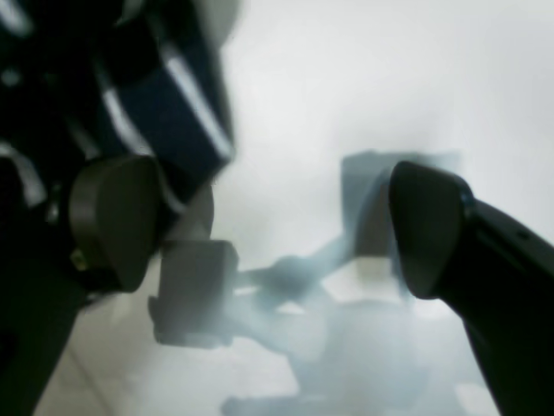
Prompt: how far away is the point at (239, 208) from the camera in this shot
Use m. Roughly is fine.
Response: 0.13 metres.

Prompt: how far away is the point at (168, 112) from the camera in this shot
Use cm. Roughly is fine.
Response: 10 centimetres.

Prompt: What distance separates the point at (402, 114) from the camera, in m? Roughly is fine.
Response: 0.12 metres.

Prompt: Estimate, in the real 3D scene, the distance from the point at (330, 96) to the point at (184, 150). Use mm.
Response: 58 millimetres.

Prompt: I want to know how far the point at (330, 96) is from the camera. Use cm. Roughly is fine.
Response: 12 centimetres.

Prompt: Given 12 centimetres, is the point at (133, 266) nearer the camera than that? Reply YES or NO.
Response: YES.

